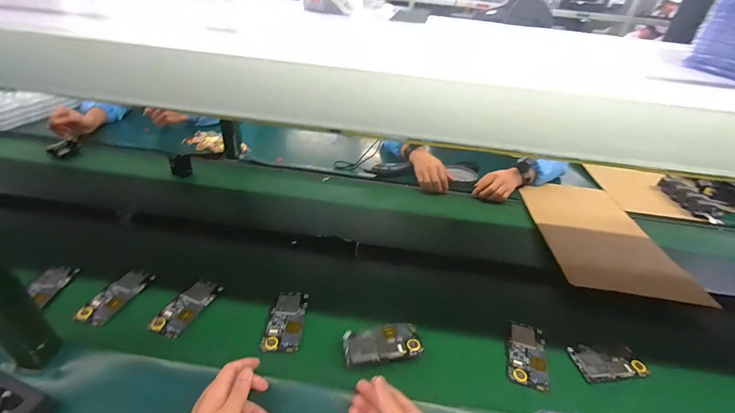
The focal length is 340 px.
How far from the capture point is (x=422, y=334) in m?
0.64

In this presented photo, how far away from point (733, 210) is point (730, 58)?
1.08 m

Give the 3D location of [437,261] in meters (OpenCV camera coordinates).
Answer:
(0.152, 0.119, 0.723)

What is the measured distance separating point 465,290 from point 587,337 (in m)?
0.31

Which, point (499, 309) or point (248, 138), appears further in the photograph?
point (248, 138)

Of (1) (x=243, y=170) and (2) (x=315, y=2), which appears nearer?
(2) (x=315, y=2)

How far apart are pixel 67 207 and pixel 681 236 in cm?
188.3

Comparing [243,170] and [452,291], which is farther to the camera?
[243,170]

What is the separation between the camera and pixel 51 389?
46.1cm

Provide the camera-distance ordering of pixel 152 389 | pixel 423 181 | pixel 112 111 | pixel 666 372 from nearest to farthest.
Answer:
pixel 152 389 → pixel 666 372 → pixel 423 181 → pixel 112 111

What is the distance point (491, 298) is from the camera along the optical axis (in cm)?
65.5

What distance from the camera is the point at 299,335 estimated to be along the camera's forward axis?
58.4 centimetres

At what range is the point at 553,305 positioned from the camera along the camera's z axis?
0.78 metres

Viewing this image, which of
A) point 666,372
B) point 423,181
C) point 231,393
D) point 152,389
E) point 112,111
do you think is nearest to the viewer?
point 231,393

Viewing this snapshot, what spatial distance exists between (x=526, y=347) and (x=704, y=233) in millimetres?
992

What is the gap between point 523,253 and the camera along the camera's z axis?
84.1 cm

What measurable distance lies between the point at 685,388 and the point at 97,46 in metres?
0.88

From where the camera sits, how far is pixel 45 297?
0.62 m

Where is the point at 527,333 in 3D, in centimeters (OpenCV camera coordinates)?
(29.4, 23.4, 61.7)

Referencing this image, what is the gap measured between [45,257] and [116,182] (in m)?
0.29

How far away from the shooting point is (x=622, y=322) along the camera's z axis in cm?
70.2

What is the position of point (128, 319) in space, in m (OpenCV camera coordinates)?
(-0.430, 0.203, 0.605)

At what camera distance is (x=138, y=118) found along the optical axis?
125.8cm
